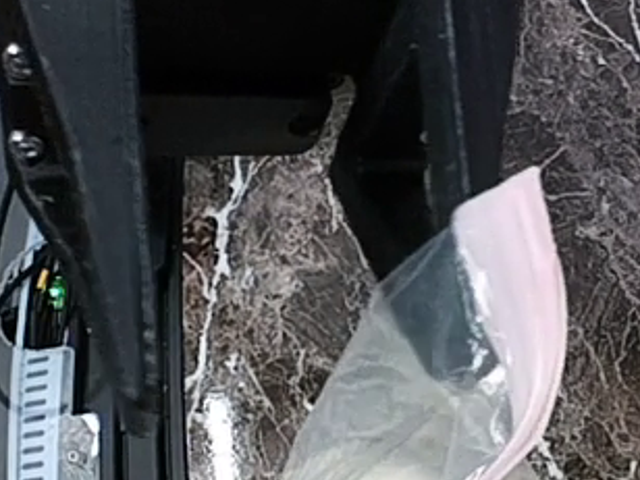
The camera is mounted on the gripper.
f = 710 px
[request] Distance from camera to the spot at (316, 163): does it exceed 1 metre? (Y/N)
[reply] N
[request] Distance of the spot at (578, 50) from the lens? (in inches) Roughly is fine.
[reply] It's 22 inches away.
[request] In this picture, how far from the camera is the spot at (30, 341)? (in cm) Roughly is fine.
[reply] I'd say 48 centimetres.
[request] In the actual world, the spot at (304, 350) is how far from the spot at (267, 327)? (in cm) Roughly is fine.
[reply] 3 centimetres
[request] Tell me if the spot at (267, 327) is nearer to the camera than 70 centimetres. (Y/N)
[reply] Y
